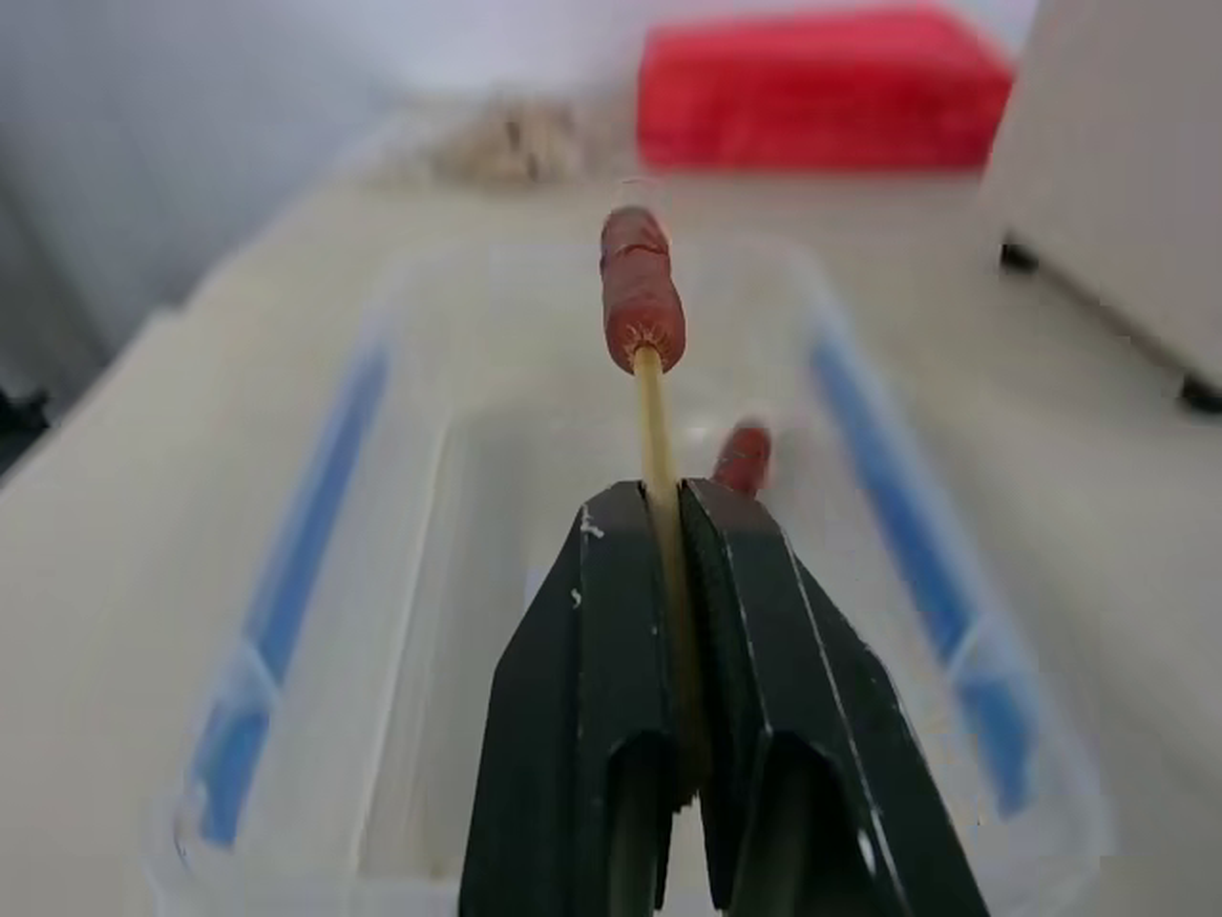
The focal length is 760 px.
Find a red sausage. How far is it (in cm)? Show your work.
Location: (642, 310)
Opposite edges: (603, 291), (672, 286)
Size in the image = sqrt((672 - 603)**2 + (291 - 286)**2) = 69 px
True size ~ 1.2 cm
Distance from the camera = focal length * true size / size in the image = 760 * 1.2 / 69 = 13.2 cm
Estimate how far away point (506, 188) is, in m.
0.486
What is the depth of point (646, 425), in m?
0.105
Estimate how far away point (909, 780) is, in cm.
5.6
